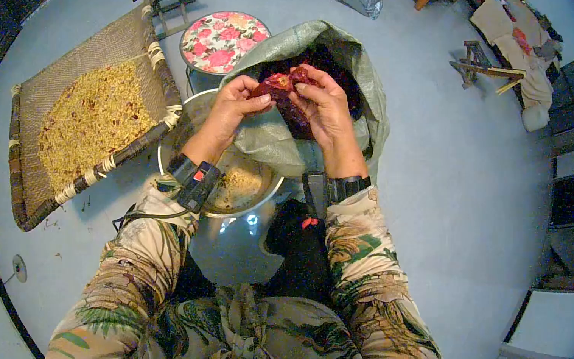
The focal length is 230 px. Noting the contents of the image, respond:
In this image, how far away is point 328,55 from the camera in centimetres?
46.9

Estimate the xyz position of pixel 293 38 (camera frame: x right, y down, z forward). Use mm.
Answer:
(15, -285, 411)

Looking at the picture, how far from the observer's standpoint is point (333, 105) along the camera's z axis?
1.033 feet

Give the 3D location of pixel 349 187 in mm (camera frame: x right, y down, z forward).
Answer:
(91, 12, 332)

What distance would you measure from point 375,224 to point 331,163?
112mm

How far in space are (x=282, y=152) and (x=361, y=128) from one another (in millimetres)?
244

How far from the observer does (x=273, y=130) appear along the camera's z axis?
50.1 cm

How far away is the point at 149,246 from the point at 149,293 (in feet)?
0.221

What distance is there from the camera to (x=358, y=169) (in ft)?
1.086

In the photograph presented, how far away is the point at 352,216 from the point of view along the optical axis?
328mm

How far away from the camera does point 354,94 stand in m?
0.536

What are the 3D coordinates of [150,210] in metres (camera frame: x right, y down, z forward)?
(-0.188, 0.043, 0.281)

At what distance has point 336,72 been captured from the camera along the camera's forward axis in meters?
0.503

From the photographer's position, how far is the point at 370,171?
0.817 metres

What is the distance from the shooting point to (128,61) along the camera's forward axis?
0.477 metres

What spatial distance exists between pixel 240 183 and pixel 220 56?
17.06 inches
